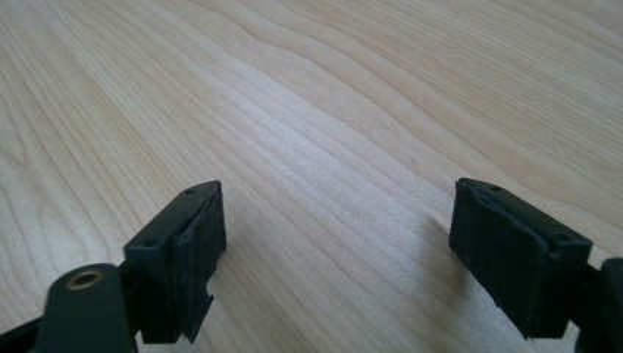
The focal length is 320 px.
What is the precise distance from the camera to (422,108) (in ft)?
0.44

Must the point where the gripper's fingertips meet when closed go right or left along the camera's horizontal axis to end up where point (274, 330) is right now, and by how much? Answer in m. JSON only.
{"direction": "left", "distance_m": 0.020}

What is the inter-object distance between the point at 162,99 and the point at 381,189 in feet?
0.32

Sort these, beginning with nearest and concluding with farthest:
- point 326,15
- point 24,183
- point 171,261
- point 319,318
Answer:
point 171,261, point 319,318, point 24,183, point 326,15

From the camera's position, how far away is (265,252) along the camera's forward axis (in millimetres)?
104

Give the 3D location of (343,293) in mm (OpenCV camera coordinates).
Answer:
(10, 36, 98)

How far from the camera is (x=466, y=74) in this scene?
0.14m

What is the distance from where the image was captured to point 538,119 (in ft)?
0.43

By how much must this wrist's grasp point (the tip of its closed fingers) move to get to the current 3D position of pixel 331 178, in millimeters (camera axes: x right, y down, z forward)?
(-1, -6, 4)

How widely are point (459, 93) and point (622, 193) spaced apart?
6.8 centimetres

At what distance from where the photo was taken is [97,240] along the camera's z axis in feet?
0.34

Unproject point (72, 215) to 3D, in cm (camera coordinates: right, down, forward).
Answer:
(-8.2, 1.3, 10.9)

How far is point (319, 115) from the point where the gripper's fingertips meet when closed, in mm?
37

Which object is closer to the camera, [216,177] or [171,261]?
[171,261]

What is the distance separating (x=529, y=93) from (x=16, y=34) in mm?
241

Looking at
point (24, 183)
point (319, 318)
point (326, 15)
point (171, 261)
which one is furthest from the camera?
point (326, 15)

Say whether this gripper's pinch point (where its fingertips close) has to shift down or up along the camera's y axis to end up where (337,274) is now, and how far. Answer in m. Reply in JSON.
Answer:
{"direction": "down", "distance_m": 0.024}

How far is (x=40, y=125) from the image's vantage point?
0.13 meters

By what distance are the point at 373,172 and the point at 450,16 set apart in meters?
0.10

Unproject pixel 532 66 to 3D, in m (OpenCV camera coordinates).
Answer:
(0.102, -0.050, 0.146)

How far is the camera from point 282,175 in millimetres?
117

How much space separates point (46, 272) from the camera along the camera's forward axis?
0.326 feet

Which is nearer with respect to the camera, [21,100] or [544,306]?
[544,306]

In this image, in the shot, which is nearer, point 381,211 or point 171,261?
point 171,261

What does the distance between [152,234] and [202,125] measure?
75mm

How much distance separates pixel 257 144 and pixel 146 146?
0.04 m

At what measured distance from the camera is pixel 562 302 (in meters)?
0.06
